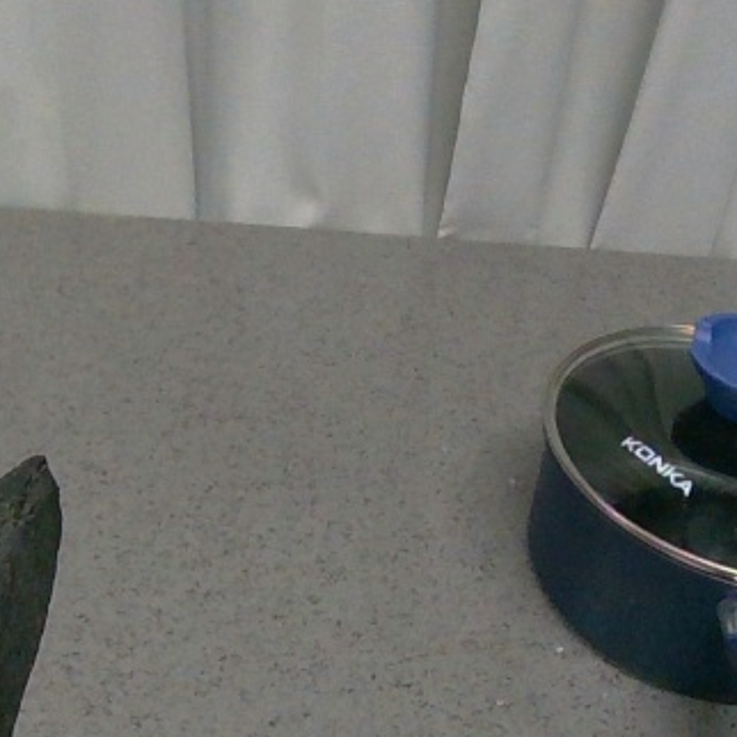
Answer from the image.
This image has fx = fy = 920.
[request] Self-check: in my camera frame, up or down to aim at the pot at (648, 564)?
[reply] Down.
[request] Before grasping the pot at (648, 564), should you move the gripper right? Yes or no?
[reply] Yes.
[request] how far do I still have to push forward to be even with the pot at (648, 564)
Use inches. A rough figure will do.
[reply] 8 inches.
